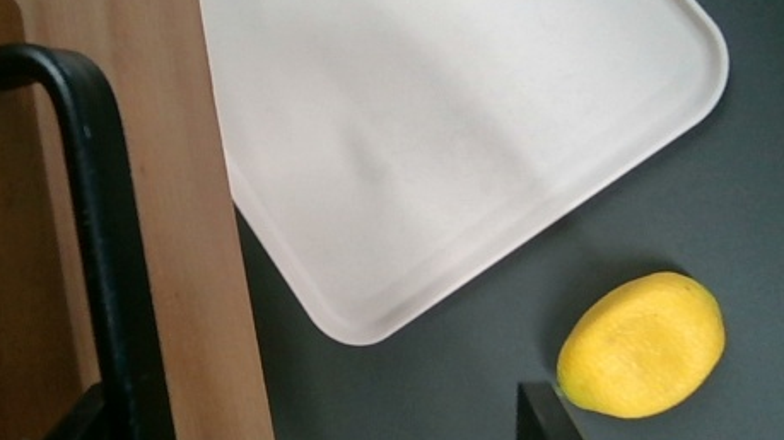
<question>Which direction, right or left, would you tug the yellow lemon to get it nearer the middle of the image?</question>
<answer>left</answer>
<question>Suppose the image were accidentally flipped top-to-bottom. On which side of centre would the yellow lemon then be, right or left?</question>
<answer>right</answer>
